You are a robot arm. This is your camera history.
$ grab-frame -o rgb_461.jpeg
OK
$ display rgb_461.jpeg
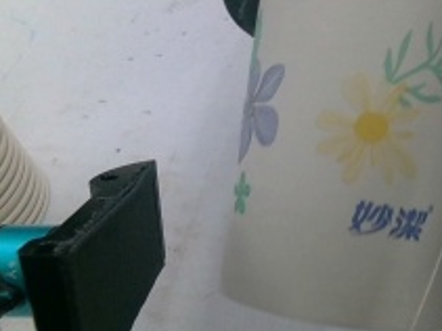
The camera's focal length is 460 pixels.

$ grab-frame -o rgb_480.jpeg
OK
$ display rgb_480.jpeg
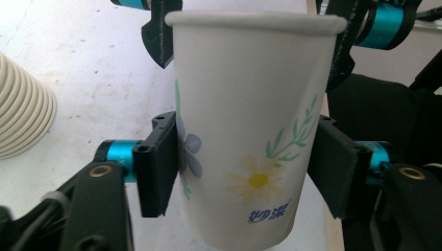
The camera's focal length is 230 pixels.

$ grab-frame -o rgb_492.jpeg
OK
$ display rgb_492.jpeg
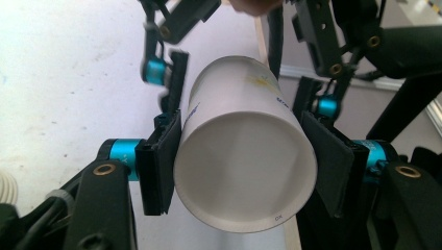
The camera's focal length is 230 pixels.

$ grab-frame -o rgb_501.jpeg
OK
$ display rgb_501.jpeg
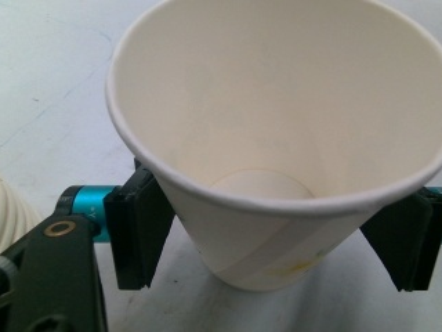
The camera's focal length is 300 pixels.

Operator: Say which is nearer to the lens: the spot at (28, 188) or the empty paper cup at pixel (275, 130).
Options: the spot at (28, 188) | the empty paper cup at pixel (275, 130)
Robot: the empty paper cup at pixel (275, 130)
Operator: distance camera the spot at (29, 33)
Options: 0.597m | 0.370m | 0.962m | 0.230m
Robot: 0.230m
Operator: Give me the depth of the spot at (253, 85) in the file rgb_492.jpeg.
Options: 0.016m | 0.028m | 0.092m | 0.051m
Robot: 0.092m
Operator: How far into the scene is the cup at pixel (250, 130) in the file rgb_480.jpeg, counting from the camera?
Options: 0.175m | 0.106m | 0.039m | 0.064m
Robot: 0.064m
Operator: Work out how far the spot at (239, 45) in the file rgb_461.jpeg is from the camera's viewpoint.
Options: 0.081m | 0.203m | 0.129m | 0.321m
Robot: 0.321m
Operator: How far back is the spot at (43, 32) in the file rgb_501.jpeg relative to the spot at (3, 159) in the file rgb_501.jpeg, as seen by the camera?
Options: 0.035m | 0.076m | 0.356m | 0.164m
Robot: 0.076m
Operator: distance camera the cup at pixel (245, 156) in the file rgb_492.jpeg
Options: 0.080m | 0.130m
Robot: 0.080m
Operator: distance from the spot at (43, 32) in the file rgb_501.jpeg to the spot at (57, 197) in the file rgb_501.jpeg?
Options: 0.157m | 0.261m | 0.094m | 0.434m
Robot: 0.157m
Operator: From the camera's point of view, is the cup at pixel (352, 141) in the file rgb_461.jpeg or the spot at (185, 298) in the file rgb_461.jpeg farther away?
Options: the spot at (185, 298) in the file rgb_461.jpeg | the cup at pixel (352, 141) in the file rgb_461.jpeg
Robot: the spot at (185, 298) in the file rgb_461.jpeg
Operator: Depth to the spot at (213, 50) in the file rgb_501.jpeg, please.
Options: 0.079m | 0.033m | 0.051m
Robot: 0.079m
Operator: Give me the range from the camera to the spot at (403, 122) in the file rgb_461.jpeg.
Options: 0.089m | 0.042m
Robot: 0.089m
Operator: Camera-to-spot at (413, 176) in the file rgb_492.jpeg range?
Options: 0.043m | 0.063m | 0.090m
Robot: 0.063m
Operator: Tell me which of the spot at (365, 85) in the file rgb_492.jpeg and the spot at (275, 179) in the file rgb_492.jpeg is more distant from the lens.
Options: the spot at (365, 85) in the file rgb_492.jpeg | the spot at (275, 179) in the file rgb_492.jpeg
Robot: the spot at (365, 85) in the file rgb_492.jpeg
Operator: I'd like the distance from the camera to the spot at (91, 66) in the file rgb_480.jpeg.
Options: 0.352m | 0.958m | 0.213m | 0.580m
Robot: 0.213m
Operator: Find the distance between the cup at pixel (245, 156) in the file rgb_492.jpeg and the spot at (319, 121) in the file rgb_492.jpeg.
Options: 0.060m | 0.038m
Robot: 0.038m
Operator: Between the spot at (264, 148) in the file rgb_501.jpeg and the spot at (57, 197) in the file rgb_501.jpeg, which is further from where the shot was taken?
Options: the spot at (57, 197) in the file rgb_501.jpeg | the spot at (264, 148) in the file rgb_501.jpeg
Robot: the spot at (57, 197) in the file rgb_501.jpeg
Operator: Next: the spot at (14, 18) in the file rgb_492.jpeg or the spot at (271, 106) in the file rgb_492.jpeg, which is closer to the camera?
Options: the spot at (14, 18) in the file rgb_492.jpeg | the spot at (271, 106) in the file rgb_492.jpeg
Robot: the spot at (271, 106) in the file rgb_492.jpeg
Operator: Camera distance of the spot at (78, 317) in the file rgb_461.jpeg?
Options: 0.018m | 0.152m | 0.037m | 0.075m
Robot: 0.075m
